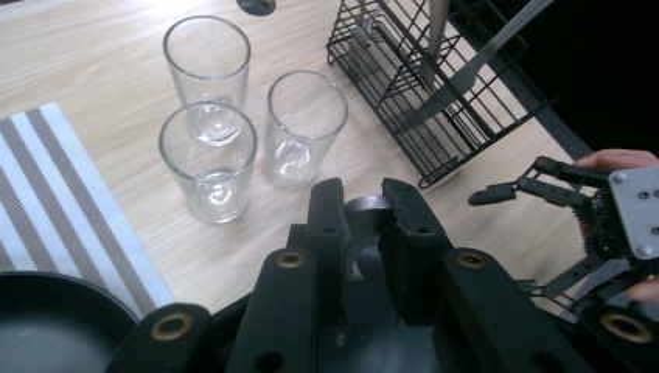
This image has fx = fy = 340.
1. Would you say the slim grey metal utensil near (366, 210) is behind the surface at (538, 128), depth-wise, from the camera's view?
no
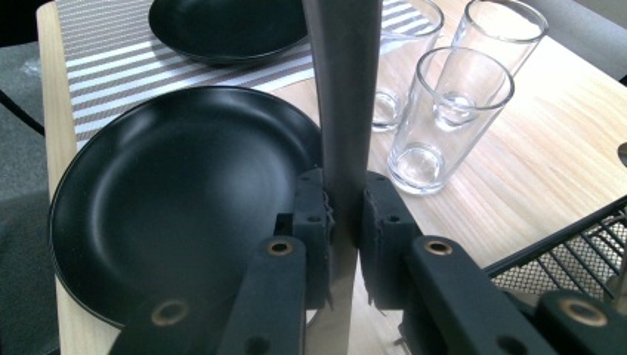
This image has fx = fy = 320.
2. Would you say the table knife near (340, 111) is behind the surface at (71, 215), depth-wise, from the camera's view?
no
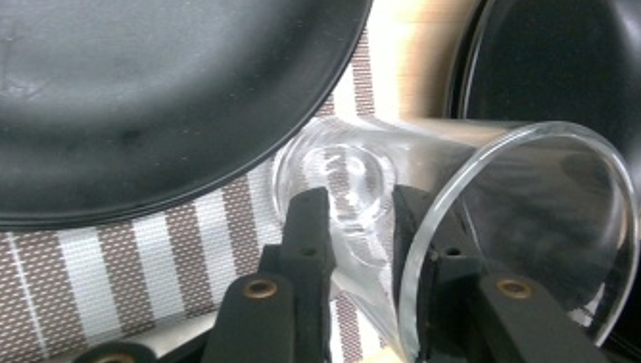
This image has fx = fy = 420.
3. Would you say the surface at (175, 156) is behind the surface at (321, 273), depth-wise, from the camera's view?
yes
